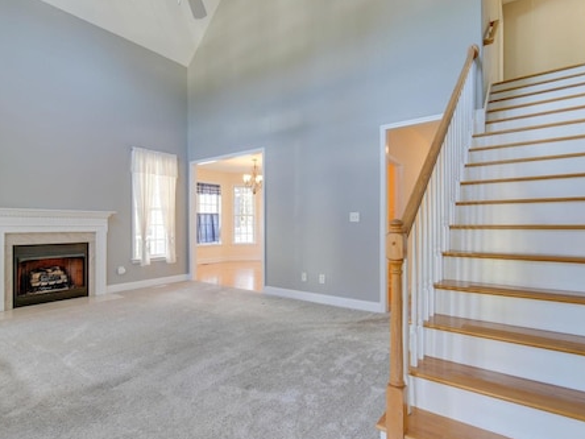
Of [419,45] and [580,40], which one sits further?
[580,40]

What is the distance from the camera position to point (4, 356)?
2481mm

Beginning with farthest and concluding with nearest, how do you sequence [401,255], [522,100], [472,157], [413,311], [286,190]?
[286,190] > [522,100] > [472,157] > [413,311] > [401,255]

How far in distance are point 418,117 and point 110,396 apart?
13.1 ft

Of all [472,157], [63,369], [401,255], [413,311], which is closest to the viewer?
[401,255]

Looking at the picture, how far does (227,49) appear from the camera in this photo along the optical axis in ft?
18.8

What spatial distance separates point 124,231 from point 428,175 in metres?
4.94

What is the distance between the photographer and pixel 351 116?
14.4ft

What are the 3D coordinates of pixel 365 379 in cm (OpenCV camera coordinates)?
(49, 111, 232)

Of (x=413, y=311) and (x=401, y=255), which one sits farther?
(x=413, y=311)

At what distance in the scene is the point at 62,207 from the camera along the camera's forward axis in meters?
4.44

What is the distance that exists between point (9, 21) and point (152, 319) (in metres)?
4.25

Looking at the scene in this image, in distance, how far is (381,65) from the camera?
4.20 m

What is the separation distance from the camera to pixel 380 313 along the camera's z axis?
4.06m

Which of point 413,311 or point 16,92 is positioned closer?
point 413,311

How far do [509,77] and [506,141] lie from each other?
4.86 metres

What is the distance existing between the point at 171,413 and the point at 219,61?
5.65 metres

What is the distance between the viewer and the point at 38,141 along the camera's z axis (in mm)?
4205

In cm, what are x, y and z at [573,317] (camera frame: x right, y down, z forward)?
(133, 47, 170)

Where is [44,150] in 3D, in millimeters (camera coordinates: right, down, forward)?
(-3473, -948, 4256)

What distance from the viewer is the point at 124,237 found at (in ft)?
17.1

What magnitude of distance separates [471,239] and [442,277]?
1.19 ft

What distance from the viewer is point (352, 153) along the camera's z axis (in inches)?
172
